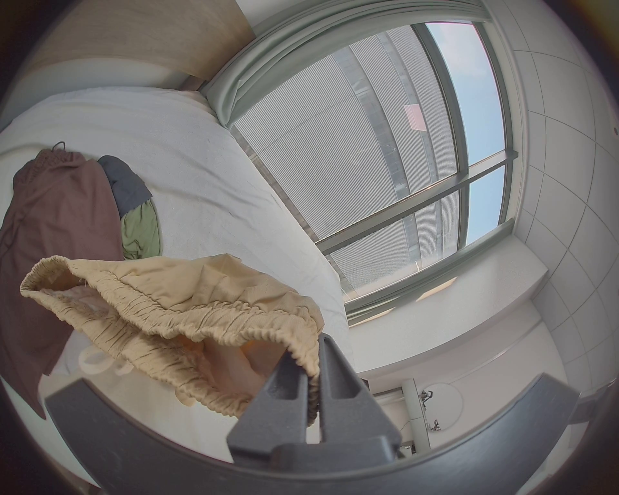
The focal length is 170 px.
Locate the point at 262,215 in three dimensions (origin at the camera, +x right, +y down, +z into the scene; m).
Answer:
(-0.242, -0.165, 0.841)

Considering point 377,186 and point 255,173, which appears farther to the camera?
point 377,186

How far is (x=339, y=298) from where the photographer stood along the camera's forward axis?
1.428m

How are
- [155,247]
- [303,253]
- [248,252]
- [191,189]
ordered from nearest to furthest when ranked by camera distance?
[155,247], [191,189], [248,252], [303,253]

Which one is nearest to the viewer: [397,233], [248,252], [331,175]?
[248,252]

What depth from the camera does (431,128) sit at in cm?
101.0

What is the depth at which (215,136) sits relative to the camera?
0.695 m

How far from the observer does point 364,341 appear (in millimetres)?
1882

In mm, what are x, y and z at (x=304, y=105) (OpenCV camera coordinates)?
(-31, -960, 923)

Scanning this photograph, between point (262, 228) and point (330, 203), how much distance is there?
32.34 inches

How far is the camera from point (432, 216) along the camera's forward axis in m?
1.469

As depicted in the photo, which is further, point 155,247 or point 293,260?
point 293,260

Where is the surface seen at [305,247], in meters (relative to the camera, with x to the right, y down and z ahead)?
(-0.029, -0.005, 1.235)

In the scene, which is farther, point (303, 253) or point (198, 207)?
point (303, 253)

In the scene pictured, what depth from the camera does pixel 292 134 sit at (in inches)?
41.08

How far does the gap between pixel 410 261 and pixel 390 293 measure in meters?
0.464

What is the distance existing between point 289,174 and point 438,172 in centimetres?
139.6

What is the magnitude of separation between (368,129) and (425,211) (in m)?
0.949

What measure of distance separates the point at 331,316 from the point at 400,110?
1.595 metres

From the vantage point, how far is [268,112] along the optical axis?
3.045 feet

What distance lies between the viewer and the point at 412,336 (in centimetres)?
160.0

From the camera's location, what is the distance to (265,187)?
1.044 metres

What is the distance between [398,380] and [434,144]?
2814 mm
